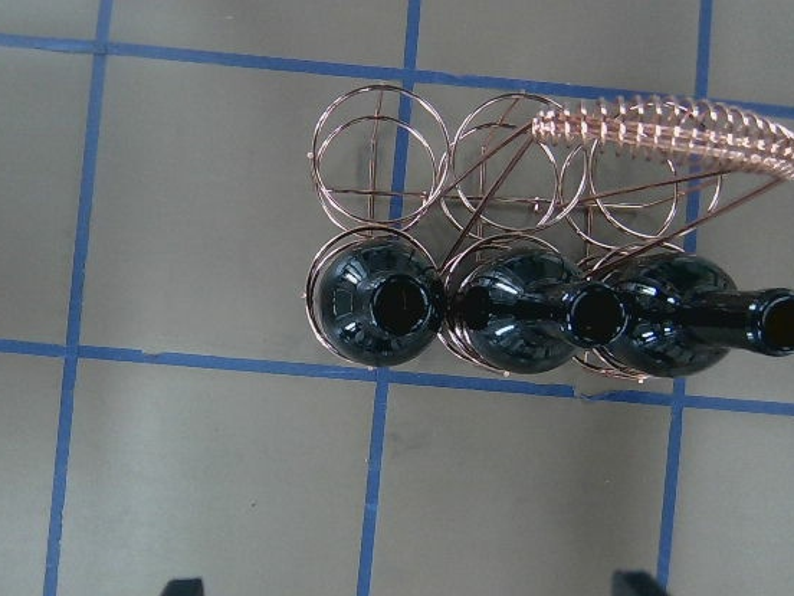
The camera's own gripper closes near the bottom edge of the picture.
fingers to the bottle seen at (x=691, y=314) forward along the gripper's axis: 181 millimetres
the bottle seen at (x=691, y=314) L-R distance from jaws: Right: 158 millimetres
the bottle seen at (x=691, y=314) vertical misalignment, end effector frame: Up: 57 millimetres
